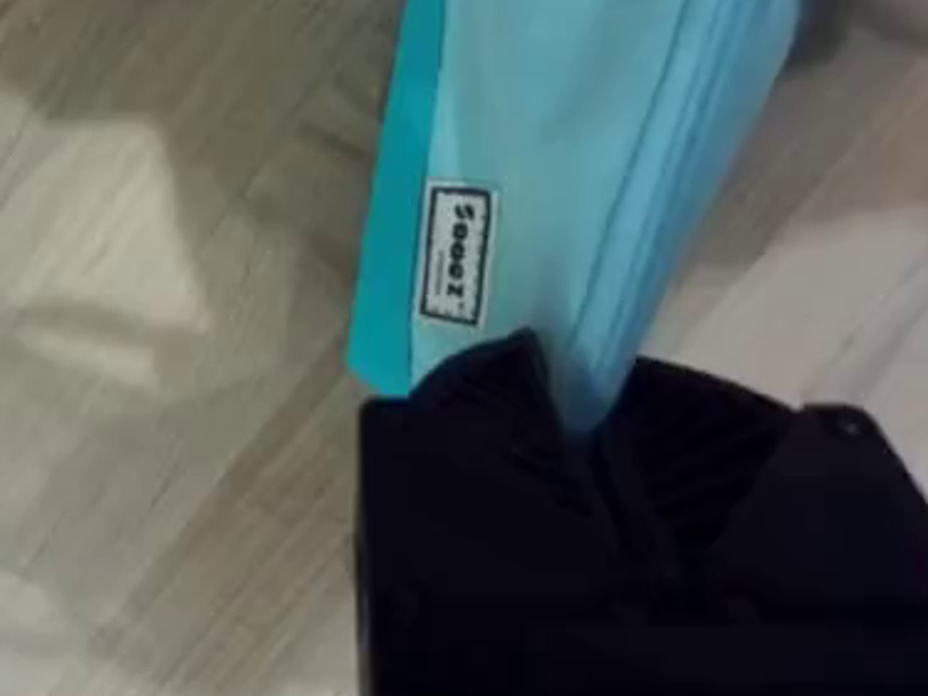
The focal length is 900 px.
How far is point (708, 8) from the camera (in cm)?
16.4
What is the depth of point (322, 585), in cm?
27.1
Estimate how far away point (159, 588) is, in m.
0.260
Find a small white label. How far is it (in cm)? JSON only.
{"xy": [461, 206], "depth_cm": 19.9}
